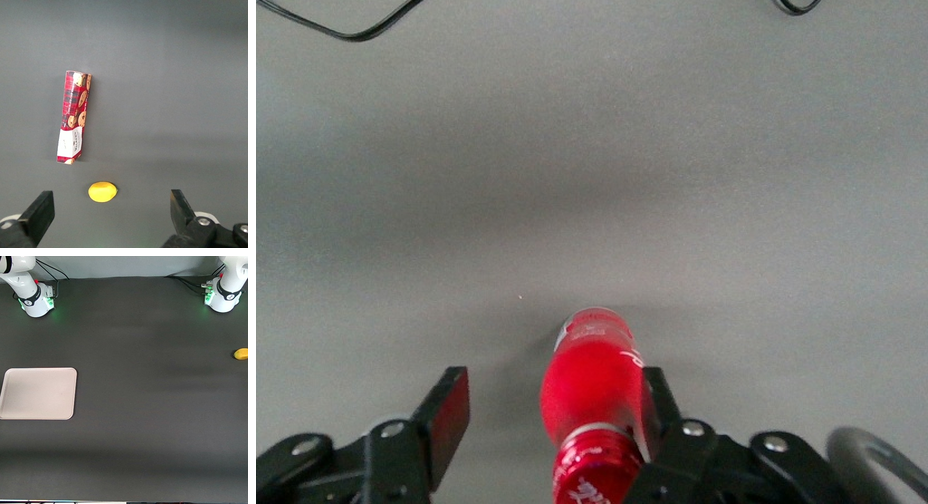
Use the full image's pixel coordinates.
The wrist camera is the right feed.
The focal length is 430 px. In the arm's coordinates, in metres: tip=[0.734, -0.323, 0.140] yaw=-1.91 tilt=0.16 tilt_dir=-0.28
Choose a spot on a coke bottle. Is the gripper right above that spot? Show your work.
Coke bottle: pixel (593, 398)
Going straight down, the gripper lands at: (555, 358)
Gap right in the picture ≈ 0.016 m
Gap up in the picture ≈ -0.006 m
Picture right, in the arm's axes = (cos(yaw), sin(yaw)) = (cos(-1.91), sin(-1.91)) = (-0.333, -0.943)
Picture up, in the arm's axes = (-sin(yaw), cos(yaw)) = (0.943, -0.333)
Move = gap right · picture right + gap up · picture up = 0.016 · (-0.333, -0.943) + (-0.006) · (0.943, -0.333) = (-0.011, -0.013) m
Goal = tip + move = (0.734, -0.323) + (-0.011, -0.013) = (0.723, -0.336) m
Distance to move = √((-0.011)² + (-0.013)²) = 0.017 m
Lined up (within 0.02 m)? 0.017 < 0.02, so yes
